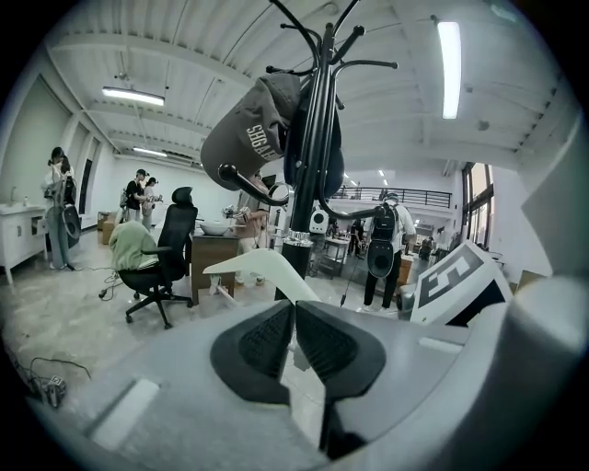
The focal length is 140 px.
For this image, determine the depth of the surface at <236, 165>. 0.211 meters
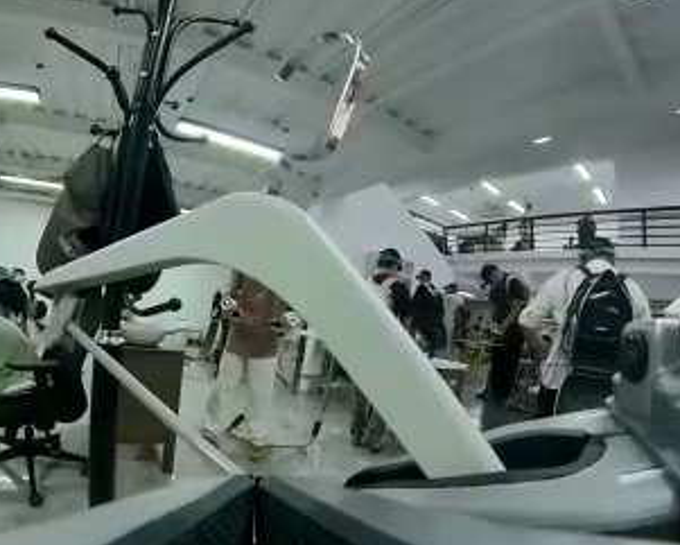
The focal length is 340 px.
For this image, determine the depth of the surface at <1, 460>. 1.019 meters
